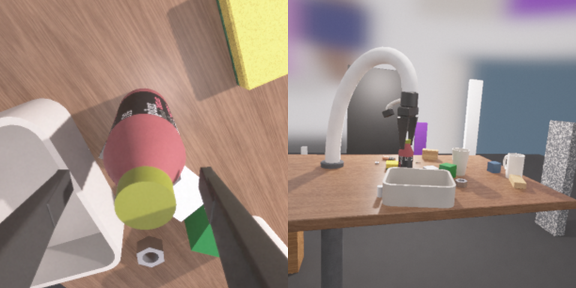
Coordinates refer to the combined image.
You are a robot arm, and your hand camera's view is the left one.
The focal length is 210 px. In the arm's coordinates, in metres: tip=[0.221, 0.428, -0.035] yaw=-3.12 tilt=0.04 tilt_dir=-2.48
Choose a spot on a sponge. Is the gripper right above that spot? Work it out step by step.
Sponge: pixel (263, 24)
Going straight down, the gripper lands at: (136, 153)
Error right in the picture ≈ 0.108 m
Error up in the picture ≈ 0.086 m
Picture right, in the arm's axes = (cos(yaw), sin(yaw)) = (cos(-3.12), sin(-3.12)) = (-1.000, -0.022)
Picture up, in the arm's axes = (-sin(yaw), cos(yaw)) = (0.022, -1.000)
Move = error right × picture right + error up × picture up = 0.108 × (-1.000, -0.022) + 0.086 × (0.022, -1.000) = (-0.106, -0.088) m
Target = tip + move = (0.221, 0.428) + (-0.106, -0.088) = (0.115, 0.340) m
Length of the move = √((-0.106)² + (-0.088)²) = 0.138 m
Lined up (within 0.02 m)? 0.138 ≥ 0.02, so no
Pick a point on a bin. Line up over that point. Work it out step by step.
Bin: pixel (7, 176)
Going straight down, the gripper lands at: (136, 153)
Error right in the picture ≈ -0.164 m
Error up in the picture ≈ -0.072 m
Picture right, in the arm's axes = (cos(yaw), sin(yaw)) = (cos(-3.12), sin(-3.12)) = (-1.000, -0.022)
Picture up, in the arm's axes = (-sin(yaw), cos(yaw)) = (0.022, -1.000)
Move = error right × picture right + error up × picture up = -0.164 × (-1.000, -0.022) + (-0.072) × (0.022, -1.000) = (0.162, 0.076) m
Target = tip + move = (0.221, 0.428) + (0.162, 0.076) = (0.383, 0.504) m
Length of the move = √(0.162² + 0.076²) = 0.179 m
Lined up before the move (within 0.02 m)? 0.179 ≥ 0.02, so no
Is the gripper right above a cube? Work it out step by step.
Cube: pixel (186, 194)
Going straight down, the gripper lands at: (136, 153)
Error right in the picture ≈ 0.050 m
Error up in the picture ≈ -0.076 m
Picture right, in the arm's axes = (cos(yaw), sin(yaw)) = (cos(-3.12), sin(-3.12)) = (-1.000, -0.022)
Picture up, in the arm's axes = (-sin(yaw), cos(yaw)) = (0.022, -1.000)
Move = error right × picture right + error up × picture up = 0.050 × (-1.000, -0.022) + (-0.076) × (0.022, -1.000) = (-0.052, 0.075) m
Target = tip + move = (0.221, 0.428) + (-0.052, 0.075) = (0.169, 0.503) m
Length of the move = √((-0.052)² + 0.075²) = 0.091 m
Lined up (within 0.02 m)? 0.091 ≥ 0.02, so no
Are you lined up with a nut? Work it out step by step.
Nut: pixel (149, 247)
Going straight down, the gripper lands at: (136, 153)
Error right in the picture ≈ 0.009 m
Error up in the picture ≈ -0.188 m
Picture right, in the arm's axes = (cos(yaw), sin(yaw)) = (cos(-3.12), sin(-3.12)) = (-1.000, -0.022)
Picture up, in the arm's axes = (-sin(yaw), cos(yaw)) = (0.022, -1.000)
Move = error right × picture right + error up × picture up = 0.009 × (-1.000, -0.022) + (-0.188) × (0.022, -1.000) = (-0.013, 0.188) m
Target = tip + move = (0.221, 0.428) + (-0.013, 0.188) = (0.208, 0.616) m
Length of the move = √((-0.013)² + 0.188²) = 0.188 m
Lined up (within 0.02 m)? 0.188 ≥ 0.02, so no
